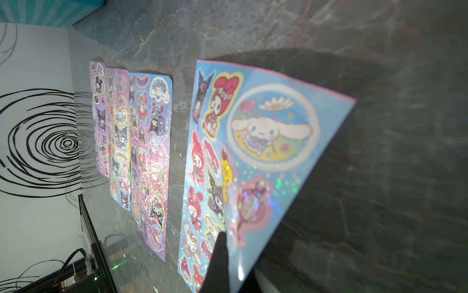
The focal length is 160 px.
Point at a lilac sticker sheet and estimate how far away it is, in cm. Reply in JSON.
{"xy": [150, 92], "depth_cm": 14.7}
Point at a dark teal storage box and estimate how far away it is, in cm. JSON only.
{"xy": [59, 13], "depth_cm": 22.7}
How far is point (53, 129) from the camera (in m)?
0.47
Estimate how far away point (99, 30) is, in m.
0.23
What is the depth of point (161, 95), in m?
0.14
